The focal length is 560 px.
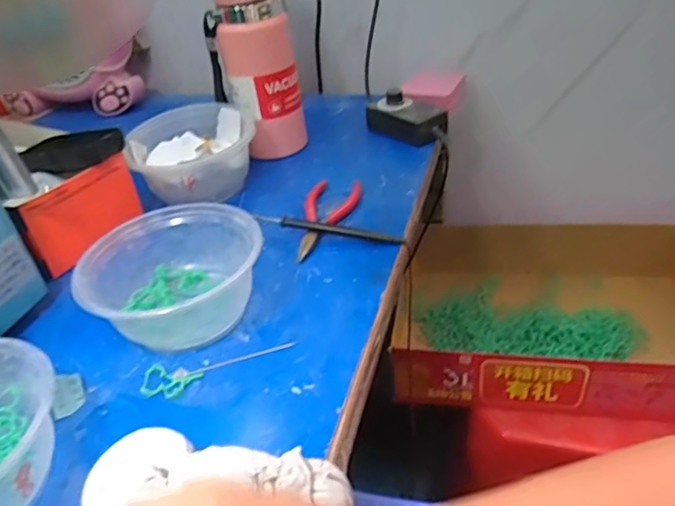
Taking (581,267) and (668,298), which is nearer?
(668,298)

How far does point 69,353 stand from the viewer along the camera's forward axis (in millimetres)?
424

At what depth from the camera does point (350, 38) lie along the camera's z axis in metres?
0.792

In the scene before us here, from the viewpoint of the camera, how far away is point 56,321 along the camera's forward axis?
1.491ft

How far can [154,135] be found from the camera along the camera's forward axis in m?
0.601

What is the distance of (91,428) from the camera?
1.189ft

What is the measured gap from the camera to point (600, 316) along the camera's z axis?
710 mm

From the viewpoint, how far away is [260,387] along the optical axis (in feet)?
1.224

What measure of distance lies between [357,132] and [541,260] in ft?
1.187

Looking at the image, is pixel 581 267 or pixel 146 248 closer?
pixel 146 248

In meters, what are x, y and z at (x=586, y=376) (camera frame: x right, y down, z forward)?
(0.275, 0.136, 0.613)

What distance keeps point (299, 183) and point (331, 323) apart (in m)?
0.232

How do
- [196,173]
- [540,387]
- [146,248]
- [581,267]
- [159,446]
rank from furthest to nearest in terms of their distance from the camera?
[581,267], [540,387], [196,173], [146,248], [159,446]

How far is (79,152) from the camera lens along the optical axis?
0.498 meters

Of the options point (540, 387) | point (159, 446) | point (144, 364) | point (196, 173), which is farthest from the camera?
point (540, 387)

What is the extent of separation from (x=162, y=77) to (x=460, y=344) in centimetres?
63.2

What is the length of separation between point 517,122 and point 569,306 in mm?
312

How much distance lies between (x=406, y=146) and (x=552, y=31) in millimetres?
309

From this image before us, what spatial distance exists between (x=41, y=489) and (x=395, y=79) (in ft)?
2.162

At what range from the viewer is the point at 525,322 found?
0.734 m

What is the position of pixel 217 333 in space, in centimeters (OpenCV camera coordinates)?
(-9.0, 6.1, 41.7)

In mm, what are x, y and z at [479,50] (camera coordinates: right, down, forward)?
(220, -313, 860)

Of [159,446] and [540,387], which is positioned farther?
[540,387]
